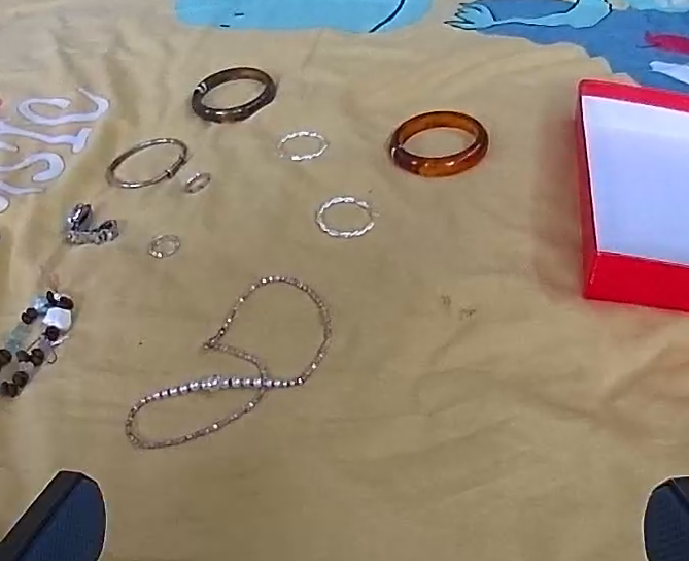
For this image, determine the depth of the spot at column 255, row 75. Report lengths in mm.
Approx. 563 millimeters

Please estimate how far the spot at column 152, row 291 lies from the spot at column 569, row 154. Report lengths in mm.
Approx. 314 millimeters

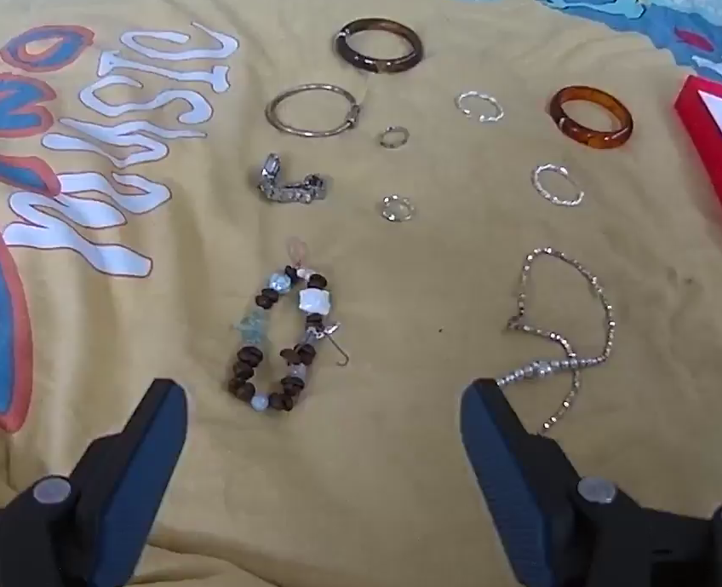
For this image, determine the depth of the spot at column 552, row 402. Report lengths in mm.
Approx. 249 millimeters

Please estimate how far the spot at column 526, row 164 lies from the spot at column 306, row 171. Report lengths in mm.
Approx. 157 millimeters

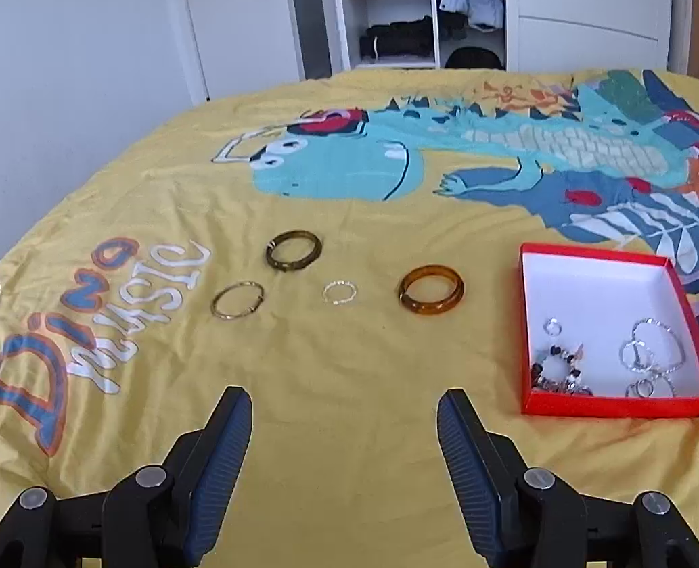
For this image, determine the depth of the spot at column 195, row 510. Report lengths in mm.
Approx. 69 millimeters

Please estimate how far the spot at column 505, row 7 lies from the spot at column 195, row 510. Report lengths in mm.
Approx. 1753 millimeters

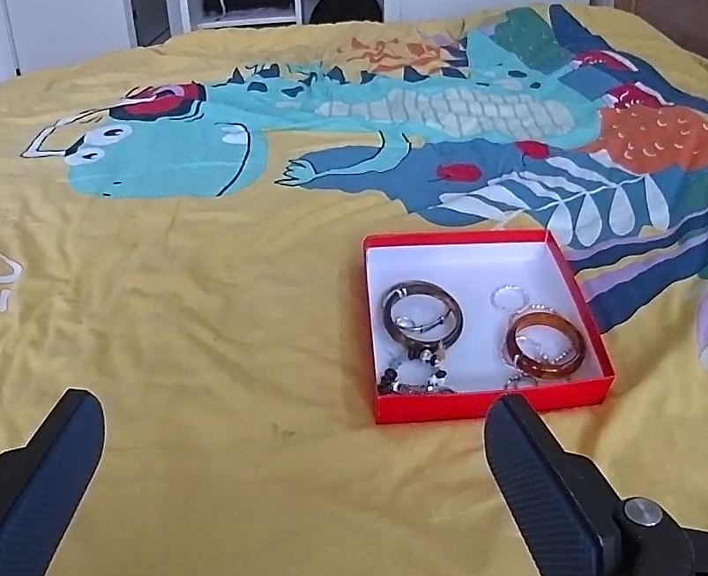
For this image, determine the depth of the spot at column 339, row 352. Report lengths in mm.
Approx. 483 millimeters

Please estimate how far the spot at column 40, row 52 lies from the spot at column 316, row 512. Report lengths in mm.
Approx. 2467 millimeters

